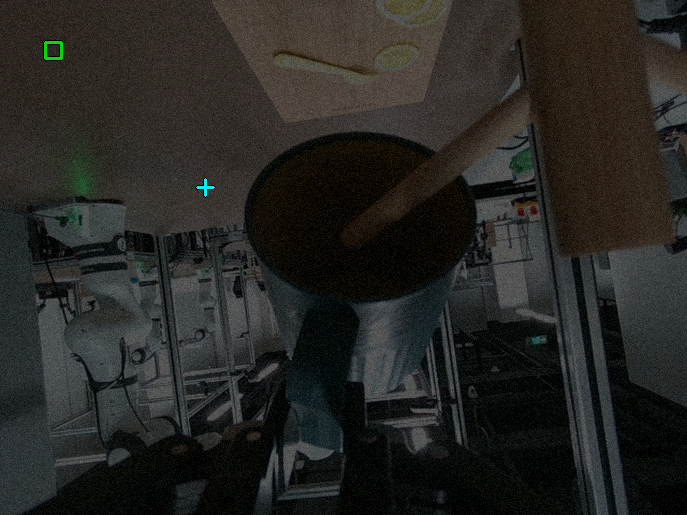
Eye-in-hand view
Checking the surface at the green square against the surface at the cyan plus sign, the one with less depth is the surface at the green square.
